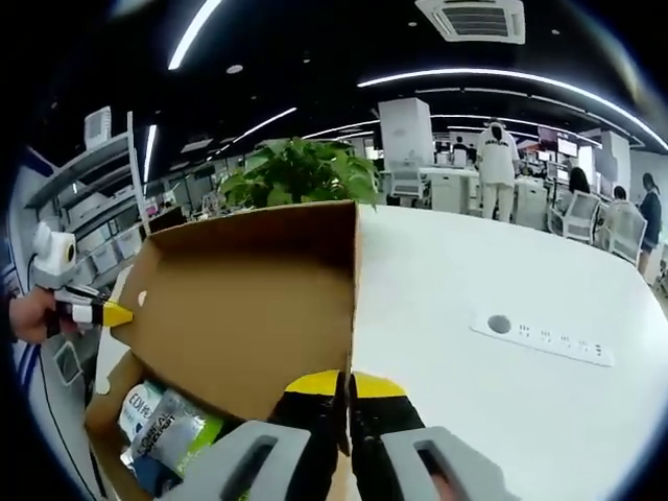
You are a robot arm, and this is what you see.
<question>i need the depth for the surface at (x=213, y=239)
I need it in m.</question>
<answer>0.210m</answer>
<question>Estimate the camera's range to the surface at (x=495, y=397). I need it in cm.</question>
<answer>17.4cm</answer>
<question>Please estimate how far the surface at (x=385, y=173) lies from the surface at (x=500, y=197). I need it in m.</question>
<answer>1.781m</answer>
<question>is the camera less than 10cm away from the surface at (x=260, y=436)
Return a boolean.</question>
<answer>true</answer>
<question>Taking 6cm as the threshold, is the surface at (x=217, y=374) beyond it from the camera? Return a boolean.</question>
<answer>true</answer>
